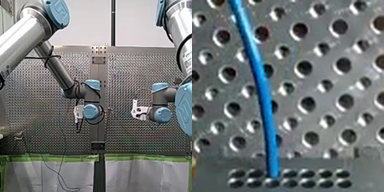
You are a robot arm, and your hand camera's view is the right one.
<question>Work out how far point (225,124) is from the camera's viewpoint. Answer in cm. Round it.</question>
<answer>Around 31cm</answer>
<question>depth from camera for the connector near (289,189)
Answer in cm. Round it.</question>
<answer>Around 11cm</answer>
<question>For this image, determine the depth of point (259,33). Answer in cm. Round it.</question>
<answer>Around 30cm</answer>
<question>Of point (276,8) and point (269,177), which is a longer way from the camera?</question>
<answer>Point (276,8)</answer>
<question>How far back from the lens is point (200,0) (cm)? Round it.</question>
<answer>Around 29cm</answer>
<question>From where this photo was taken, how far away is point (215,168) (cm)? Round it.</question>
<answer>Around 12cm</answer>
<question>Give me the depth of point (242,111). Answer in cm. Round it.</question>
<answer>Around 31cm</answer>
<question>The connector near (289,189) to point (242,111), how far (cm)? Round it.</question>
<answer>Around 19cm</answer>
